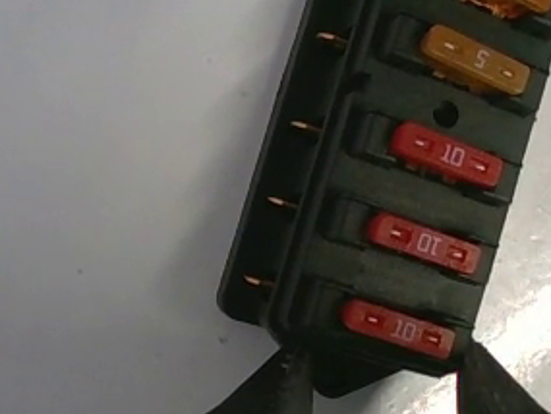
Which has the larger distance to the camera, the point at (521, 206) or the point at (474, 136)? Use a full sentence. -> Measured from the camera, the farther of the point at (521, 206) and the point at (474, 136) is the point at (521, 206).
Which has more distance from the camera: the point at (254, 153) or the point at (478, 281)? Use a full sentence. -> Given the point at (478, 281) and the point at (254, 153), the farther one from the lens is the point at (254, 153).
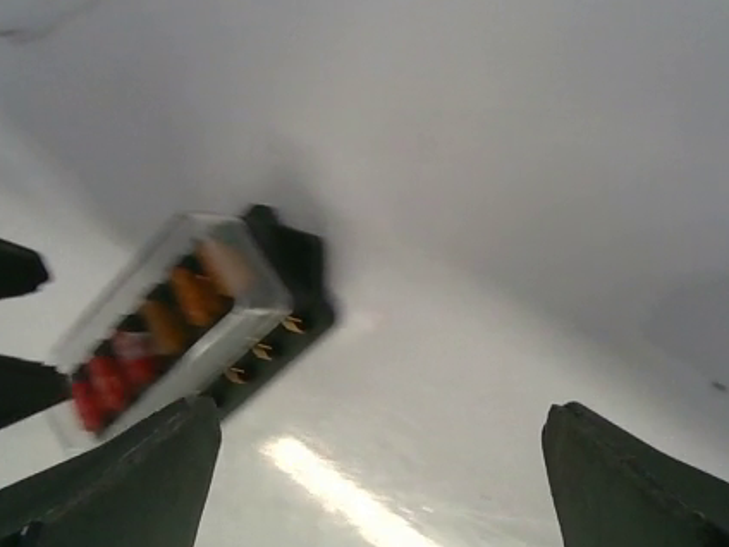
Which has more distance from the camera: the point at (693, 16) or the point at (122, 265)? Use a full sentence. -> Given the point at (122, 265) and the point at (693, 16), the farther one from the lens is the point at (122, 265).
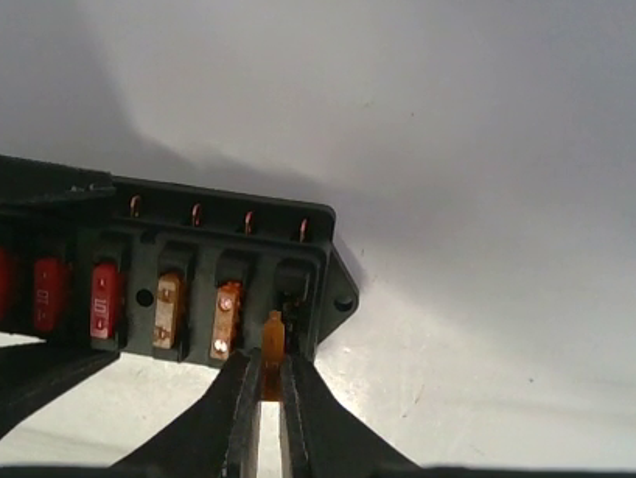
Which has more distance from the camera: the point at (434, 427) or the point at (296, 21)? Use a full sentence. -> Given the point at (296, 21) and the point at (434, 427), the farther one from the lens is the point at (434, 427).
